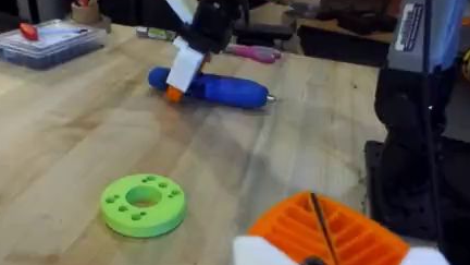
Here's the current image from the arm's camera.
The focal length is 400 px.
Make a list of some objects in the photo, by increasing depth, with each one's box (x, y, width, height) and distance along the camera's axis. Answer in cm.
1. green plastic ring: [100, 174, 86, 64]; 42.9 cm
2. blue screwdriver: [148, 68, 126, 40]; 63.4 cm
3. red object: [20, 23, 19, 18]; 73.4 cm
4. pink tool: [225, 44, 57, 20]; 86.1 cm

